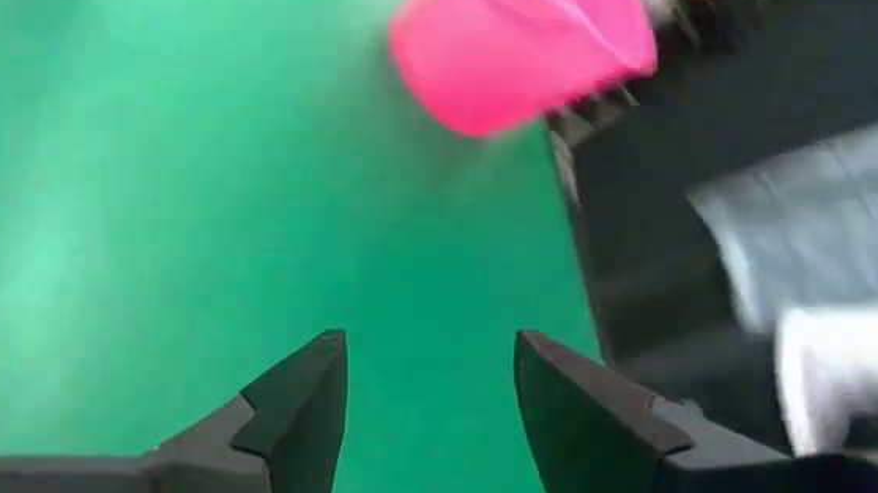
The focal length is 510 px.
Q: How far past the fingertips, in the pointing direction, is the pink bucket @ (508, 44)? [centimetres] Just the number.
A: 22.8
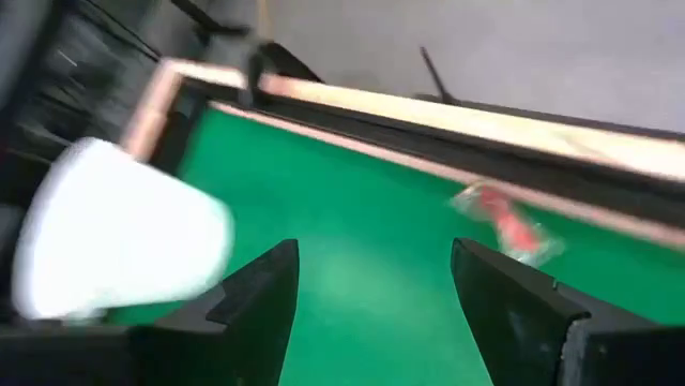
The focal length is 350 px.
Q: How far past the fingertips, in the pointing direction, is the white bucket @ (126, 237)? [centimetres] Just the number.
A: 15.4
